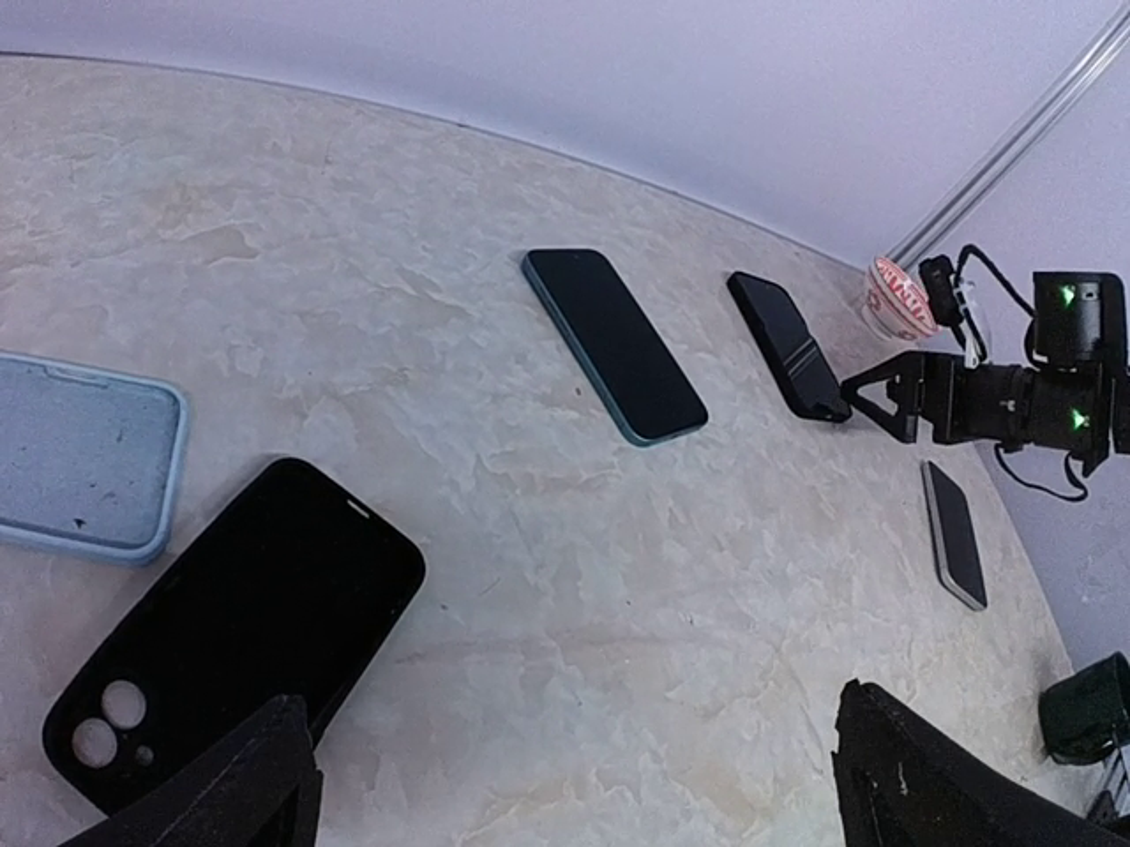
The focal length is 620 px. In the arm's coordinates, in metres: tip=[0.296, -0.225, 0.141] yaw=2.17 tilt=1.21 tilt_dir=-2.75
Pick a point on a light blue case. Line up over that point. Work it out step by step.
Light blue case: pixel (80, 459)
Spot straight below the gripper: (387, 792)
Error right in the picture ≈ -0.142 m
Error up in the picture ≈ 0.091 m
Picture right, in the arm's axes = (cos(yaw), sin(yaw)) = (cos(2.17), sin(2.17)) = (-0.564, 0.826)
Picture up, in the arm's axes = (-sin(yaw), cos(yaw)) = (-0.826, -0.564)
Move = error right · picture right + error up · picture up = -0.142 · (-0.564, 0.826) + 0.091 · (-0.826, -0.564) = (0.005, -0.169) m
Target = tip + move = (0.296, -0.225) + (0.005, -0.169) = (0.301, -0.394) m
Distance to move = √(0.005² + (-0.169)²) = 0.169 m
Lined up to begin with (within 0.02 m)? 0.169 ≥ 0.02, so no
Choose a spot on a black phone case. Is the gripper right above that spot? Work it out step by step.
Black phone case: pixel (239, 618)
Spot straight below the gripper: (387, 792)
Error right in the picture ≈ -0.062 m
Error up in the picture ≈ 0.050 m
Picture right, in the arm's axes = (cos(yaw), sin(yaw)) = (cos(2.17), sin(2.17)) = (-0.564, 0.826)
Picture up, in the arm's axes = (-sin(yaw), cos(yaw)) = (-0.826, -0.564)
Move = error right · picture right + error up · picture up = -0.062 · (-0.564, 0.826) + 0.050 · (-0.826, -0.564) = (-0.006, -0.079) m
Target = tip + move = (0.296, -0.225) + (-0.006, -0.079) = (0.290, -0.304) m
Distance to move = √((-0.006)² + (-0.079)²) = 0.079 m
Lined up (within 0.02 m)? 0.079 ≥ 0.02, so no
